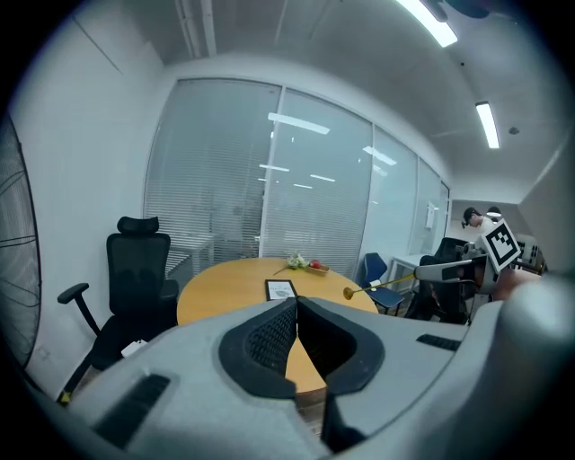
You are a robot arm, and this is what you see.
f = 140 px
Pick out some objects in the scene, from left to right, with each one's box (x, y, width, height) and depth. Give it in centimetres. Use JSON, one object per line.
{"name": "white desk", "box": [171, 234, 44, 42], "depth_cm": 100.9}
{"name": "black framed document", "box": [265, 279, 31, 22], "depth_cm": 67.0}
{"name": "white flower bouquet", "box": [287, 252, 20, 18], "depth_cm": 99.4}
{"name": "blue chair", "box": [362, 252, 42, 64], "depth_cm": 136.6}
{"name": "white desk", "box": [388, 254, 41, 36], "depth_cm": 138.1}

